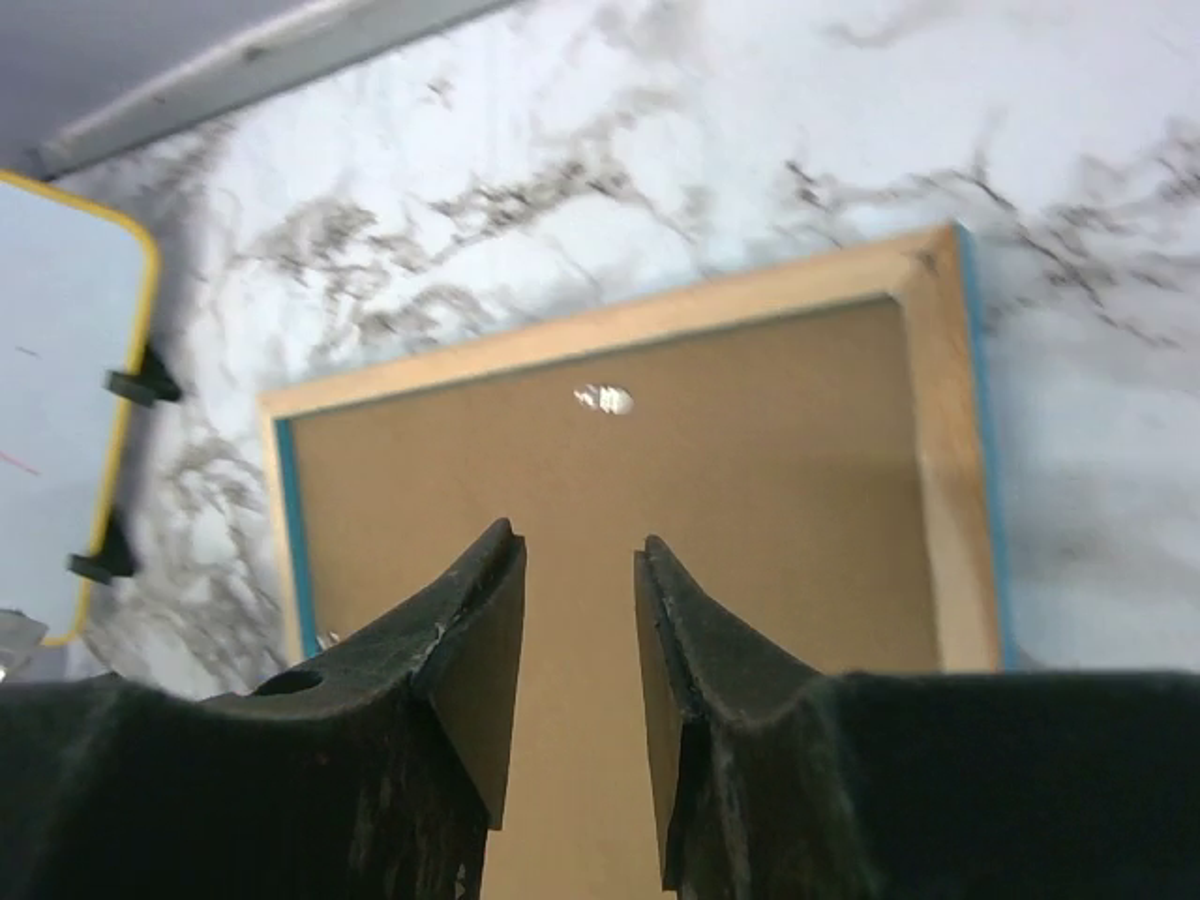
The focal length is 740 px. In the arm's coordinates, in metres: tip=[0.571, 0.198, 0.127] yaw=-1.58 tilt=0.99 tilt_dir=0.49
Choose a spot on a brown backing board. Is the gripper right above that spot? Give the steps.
Brown backing board: pixel (797, 445)
Going straight down, the gripper lands at: (782, 504)
Error right in the image ≈ 0.006 m
Error up in the image ≈ 0.019 m
Image right, in the arm's axes = (cos(yaw), sin(yaw)) = (cos(-1.58), sin(-1.58)) = (-0.009, -1.000)
Image up, in the arm's axes = (-sin(yaw), cos(yaw)) = (1.000, -0.009)
Move = error right × image right + error up × image up = 0.006 × (-0.009, -1.000) + 0.019 × (1.000, -0.009) = (0.019, -0.006) m
Goal = tip + move = (0.571, 0.198) + (0.019, -0.006) = (0.590, 0.192) m
Length of the move = √(0.019² + (-0.006)²) = 0.01992 m
Lined up (within 0.02 m)? 0.01992 < 0.02, so yes
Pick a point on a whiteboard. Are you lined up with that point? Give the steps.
Whiteboard: pixel (77, 261)
Going straight down, the gripper lands at: (782, 504)
Error right in the image ≈ -0.399 m
Error up in the image ≈ 0.124 m
Image right, in the arm's axes = (cos(yaw), sin(yaw)) = (cos(-1.58), sin(-1.58)) = (-0.009, -1.000)
Image up, in the arm's axes = (-sin(yaw), cos(yaw)) = (1.000, -0.009)
Move = error right × image right + error up × image up = -0.399 × (-0.009, -1.000) + 0.124 × (1.000, -0.009) = (0.128, 0.398) m
Goal = tip + move = (0.571, 0.198) + (0.128, 0.398) = (0.699, 0.596) m
Length of the move = √(0.128² + 0.398²) = 0.418 m
Lined up (within 0.02 m)? 0.418 ≥ 0.02, so no
